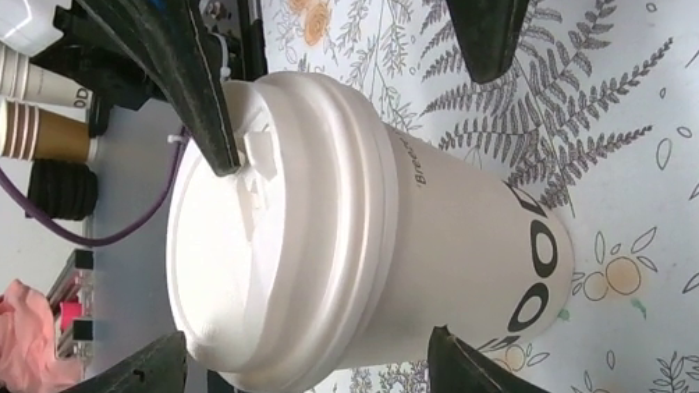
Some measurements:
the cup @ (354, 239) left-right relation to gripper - Right
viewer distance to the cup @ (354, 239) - 4.9 in
